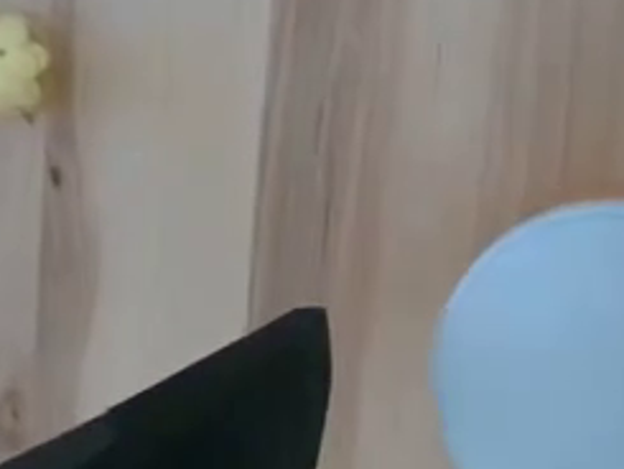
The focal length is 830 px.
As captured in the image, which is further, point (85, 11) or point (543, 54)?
point (85, 11)

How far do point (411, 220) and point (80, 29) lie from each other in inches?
3.12

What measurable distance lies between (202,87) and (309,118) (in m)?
0.023

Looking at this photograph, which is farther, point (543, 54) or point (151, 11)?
point (151, 11)

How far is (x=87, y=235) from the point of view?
0.192 m

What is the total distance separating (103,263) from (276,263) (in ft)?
0.126

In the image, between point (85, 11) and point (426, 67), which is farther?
point (85, 11)

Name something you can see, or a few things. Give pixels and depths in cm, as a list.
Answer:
- white-capped bottle (615, 373): 9.6 cm

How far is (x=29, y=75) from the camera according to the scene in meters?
0.184

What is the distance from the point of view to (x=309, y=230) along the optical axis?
0.575ft

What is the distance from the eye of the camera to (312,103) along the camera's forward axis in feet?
0.559

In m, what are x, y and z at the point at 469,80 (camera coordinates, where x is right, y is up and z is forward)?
(0.031, 0.030, 0.159)

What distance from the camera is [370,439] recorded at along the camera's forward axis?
178mm

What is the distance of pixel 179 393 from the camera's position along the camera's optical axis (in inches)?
3.37

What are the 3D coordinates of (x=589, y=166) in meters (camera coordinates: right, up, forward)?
(0.054, 0.013, 0.154)

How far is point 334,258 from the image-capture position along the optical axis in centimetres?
17.4

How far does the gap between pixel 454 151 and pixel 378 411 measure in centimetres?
5.7

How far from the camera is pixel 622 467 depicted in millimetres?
96
